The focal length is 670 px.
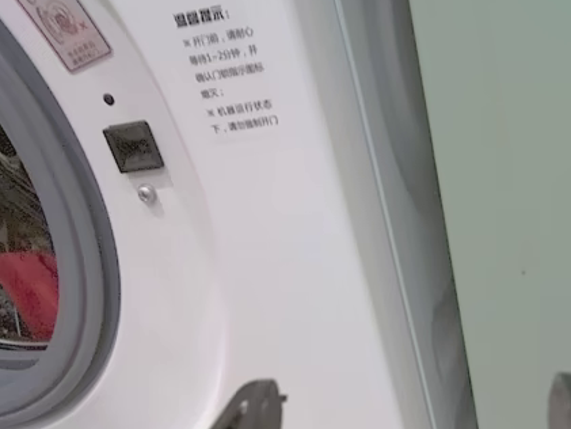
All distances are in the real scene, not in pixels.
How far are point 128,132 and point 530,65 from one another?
18.0 cm

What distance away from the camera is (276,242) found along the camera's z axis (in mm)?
302

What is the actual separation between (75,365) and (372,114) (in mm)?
246

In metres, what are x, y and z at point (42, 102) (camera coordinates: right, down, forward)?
(-0.108, -0.049, 0.331)

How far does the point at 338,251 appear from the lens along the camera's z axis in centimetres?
29.5

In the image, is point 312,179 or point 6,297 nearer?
point 312,179

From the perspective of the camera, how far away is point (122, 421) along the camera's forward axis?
1.404 ft

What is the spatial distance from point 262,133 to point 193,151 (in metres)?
0.033

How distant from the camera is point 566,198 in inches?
10.17

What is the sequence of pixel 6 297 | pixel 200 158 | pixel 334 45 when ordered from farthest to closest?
pixel 6 297
pixel 200 158
pixel 334 45

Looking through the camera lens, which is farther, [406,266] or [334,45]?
[406,266]

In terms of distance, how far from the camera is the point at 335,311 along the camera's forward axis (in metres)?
0.311

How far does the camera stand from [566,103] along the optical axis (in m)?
0.242

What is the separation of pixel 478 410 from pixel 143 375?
196 millimetres

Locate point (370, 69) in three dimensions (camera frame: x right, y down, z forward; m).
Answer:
(0.034, -0.056, 0.268)

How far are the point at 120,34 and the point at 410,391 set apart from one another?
0.212 meters

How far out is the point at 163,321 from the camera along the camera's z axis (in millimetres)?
372

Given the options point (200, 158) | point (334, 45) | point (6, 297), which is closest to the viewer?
point (334, 45)

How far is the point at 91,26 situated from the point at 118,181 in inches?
2.82

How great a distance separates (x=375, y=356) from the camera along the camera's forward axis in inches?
12.49

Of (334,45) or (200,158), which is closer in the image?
(334,45)

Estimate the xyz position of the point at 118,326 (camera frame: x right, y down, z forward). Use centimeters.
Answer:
(-9.1, 6.4, 38.7)

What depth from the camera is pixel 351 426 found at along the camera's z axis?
0.345 meters
